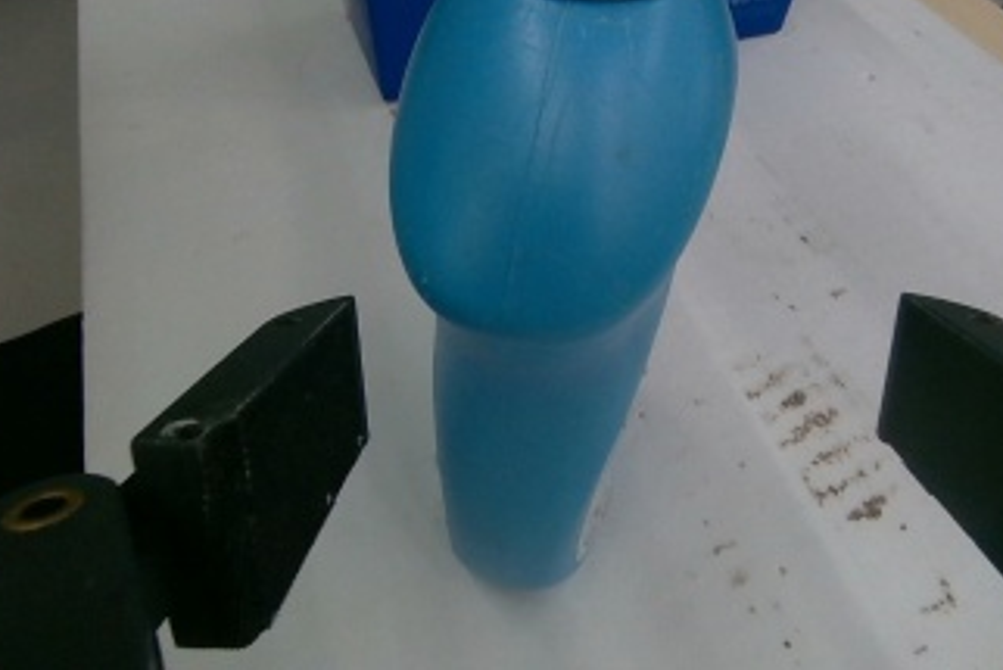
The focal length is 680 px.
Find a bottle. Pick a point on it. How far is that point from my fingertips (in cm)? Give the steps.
Where the fingertips would meet: pixel (616, 334), depth ≈ 11.2 cm
Bottle: pixel (559, 235), depth ≈ 9.3 cm
Forward = object depth - fingertip depth = 9.3 - 11.2 = -1.9 cm
Right of the fingertips ≈ -0.9 cm
Down from the fingertips ≈ -1.5 cm
Distance = sqrt(forward^2 + right^2 + down^2) = sqrt((-1.9)^2 + (-0.9)^2 + (-1.5)^2) = 2.6 cm
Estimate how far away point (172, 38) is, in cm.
37.3
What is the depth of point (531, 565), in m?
0.179
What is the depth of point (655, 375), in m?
0.258
